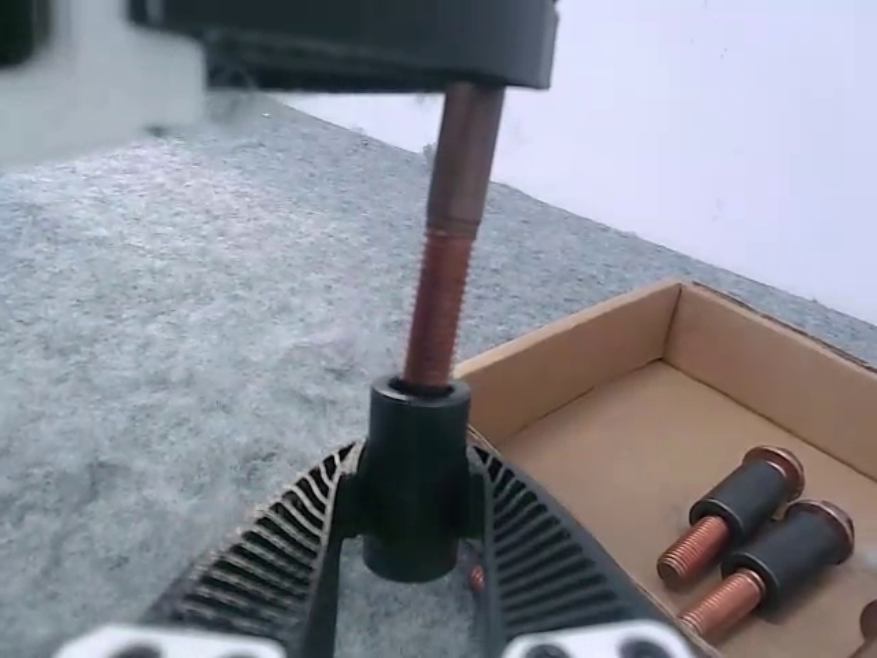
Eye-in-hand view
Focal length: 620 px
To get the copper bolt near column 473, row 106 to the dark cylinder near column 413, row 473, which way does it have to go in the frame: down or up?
down
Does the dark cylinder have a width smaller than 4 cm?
yes
